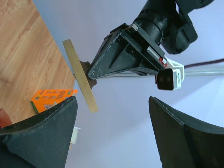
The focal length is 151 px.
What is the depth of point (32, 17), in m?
0.558
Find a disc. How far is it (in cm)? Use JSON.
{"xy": [79, 80], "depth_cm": 19.0}
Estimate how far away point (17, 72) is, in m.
0.484
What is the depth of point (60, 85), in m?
0.764
